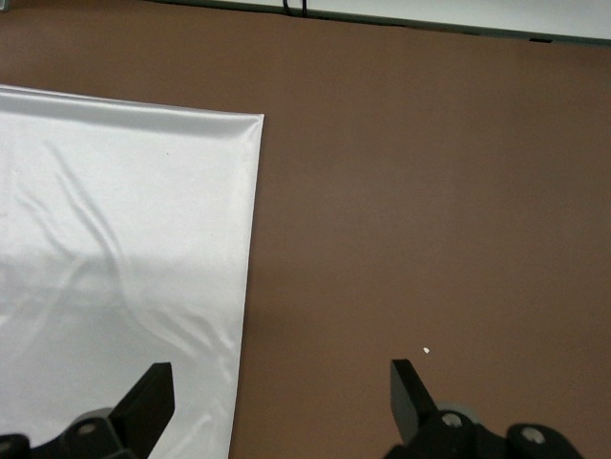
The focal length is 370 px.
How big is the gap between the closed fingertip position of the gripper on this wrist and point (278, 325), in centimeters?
44.5

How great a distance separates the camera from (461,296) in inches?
23.71

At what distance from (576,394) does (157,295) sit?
707 millimetres

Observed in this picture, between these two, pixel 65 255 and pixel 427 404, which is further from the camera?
pixel 65 255

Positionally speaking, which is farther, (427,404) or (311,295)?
(311,295)

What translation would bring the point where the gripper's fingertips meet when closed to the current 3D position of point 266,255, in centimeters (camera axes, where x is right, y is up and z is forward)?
(-5.5, 2.0, 43.3)

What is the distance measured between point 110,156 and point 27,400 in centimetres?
41.4

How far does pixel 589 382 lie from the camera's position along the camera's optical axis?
23.85 inches

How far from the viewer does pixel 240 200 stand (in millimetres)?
595

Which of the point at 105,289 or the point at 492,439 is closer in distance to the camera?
the point at 492,439

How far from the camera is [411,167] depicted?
0.600m

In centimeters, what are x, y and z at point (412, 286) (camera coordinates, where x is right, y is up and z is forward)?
(17.1, -9.0, 60.1)

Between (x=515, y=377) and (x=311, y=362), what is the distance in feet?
1.105

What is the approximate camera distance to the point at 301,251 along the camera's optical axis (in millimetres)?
598

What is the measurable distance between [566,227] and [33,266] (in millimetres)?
869

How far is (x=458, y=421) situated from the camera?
0.102 metres

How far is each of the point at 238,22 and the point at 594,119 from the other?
605mm

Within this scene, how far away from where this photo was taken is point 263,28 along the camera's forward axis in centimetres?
59.4

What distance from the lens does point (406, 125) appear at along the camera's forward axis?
59.9 cm

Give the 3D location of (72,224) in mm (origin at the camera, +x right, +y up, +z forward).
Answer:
(-379, 11, 588)

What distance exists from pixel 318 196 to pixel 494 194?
288mm

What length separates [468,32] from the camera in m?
0.600

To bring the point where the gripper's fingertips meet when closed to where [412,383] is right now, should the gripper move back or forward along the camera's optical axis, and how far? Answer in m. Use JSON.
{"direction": "back", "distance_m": 0.037}

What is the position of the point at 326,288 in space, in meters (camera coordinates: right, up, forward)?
(0.031, -0.092, 0.599)

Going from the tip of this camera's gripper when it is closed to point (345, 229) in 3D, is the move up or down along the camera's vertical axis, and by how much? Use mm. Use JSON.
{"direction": "up", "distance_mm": 63}
